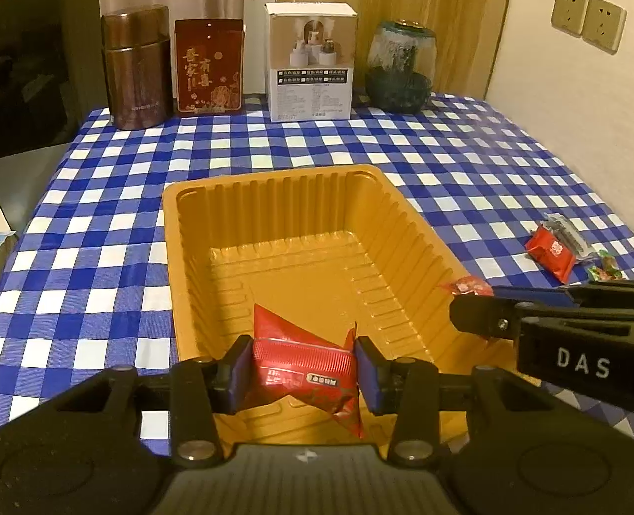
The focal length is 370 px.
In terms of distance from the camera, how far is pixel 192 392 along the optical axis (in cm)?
8.2

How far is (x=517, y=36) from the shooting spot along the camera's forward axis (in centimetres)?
61.3

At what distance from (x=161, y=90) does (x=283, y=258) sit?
0.374 metres

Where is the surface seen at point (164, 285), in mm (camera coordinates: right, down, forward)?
(-134, 25, 308)

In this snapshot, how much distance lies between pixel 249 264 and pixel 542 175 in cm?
50.6

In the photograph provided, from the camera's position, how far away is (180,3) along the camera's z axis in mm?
1099

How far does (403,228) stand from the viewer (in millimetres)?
325

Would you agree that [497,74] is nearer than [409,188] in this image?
No

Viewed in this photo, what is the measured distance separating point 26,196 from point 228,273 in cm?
76.2

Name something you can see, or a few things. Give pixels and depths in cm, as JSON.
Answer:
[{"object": "empty orange tray", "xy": [295, 217], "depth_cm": 36.2}, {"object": "brown canister", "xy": [136, 66], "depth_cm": 45.6}, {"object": "red snack packet", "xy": [305, 366], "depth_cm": 13.6}]

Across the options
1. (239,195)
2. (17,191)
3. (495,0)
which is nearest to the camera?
(239,195)

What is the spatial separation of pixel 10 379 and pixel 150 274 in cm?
16.4

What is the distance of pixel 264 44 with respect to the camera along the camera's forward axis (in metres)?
0.488

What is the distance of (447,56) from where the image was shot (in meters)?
0.679

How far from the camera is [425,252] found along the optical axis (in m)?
0.301

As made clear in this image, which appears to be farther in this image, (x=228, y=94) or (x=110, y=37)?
(x=228, y=94)

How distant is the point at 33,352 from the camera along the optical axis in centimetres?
23.6

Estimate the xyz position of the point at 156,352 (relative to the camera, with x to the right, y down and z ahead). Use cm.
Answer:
(-12.3, 7.3, 26.0)
